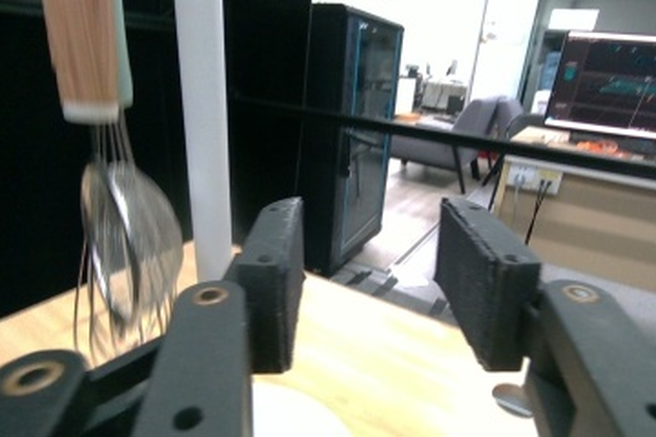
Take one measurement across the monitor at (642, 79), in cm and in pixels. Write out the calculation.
Physical size ≈ 34.9 cm
Opposite edges: (639, 136), (645, 35)
Size in the image = √((645 - 639)² + (136 - 35)²) = 101 px
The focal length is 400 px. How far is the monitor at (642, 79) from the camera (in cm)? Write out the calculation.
Distance = focal length × physical size / size in the image = 400 × 34.9 / 101 = 138.2 cm
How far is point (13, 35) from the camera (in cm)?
89.6
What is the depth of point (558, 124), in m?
1.542
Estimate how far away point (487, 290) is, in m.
0.078
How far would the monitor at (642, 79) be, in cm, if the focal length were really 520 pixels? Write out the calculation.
Distance = focal length × physical size / size in the image = 520 × 34.9 / 101 = 179.7 cm
